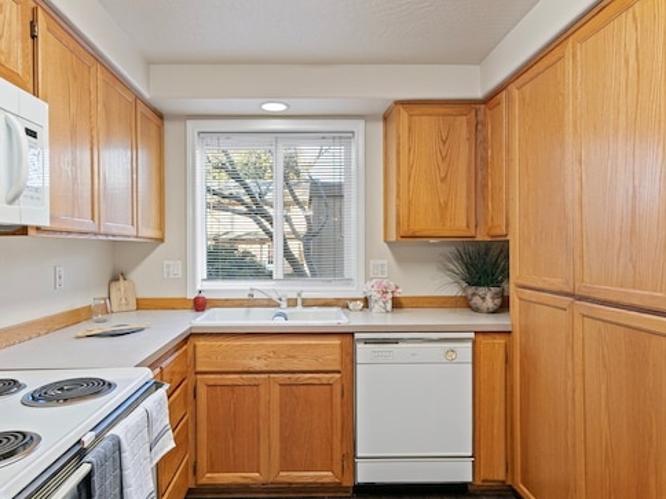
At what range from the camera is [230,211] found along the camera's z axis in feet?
10.1

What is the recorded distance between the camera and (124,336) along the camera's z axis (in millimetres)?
2019

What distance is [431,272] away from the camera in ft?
10.1

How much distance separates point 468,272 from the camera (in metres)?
2.98

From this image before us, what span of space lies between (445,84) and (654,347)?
1.78 meters

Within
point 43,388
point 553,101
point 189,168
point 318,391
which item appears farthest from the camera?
point 189,168

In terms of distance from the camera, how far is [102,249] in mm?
2762

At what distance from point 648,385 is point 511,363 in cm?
103

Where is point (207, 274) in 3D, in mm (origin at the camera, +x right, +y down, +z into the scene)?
(-824, 161, 3071)

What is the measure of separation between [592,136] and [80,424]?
1812 mm

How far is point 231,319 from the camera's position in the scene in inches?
114

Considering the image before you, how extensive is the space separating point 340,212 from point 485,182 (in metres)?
0.90

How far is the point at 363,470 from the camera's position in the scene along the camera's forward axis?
244 centimetres

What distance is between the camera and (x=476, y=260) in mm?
2986

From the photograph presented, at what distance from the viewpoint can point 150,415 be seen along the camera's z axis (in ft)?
4.61

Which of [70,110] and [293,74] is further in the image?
[293,74]

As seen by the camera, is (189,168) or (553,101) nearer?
(553,101)

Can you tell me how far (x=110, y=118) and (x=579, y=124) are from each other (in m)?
1.94

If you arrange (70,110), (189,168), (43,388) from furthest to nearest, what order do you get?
1. (189,168)
2. (70,110)
3. (43,388)

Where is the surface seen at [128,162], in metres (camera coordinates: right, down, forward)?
(-1.03, -0.44, 2.35)

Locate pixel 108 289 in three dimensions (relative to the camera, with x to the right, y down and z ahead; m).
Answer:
(-1.36, 0.24, 2.82)

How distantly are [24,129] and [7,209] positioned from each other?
231mm

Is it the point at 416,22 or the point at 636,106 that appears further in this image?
the point at 416,22
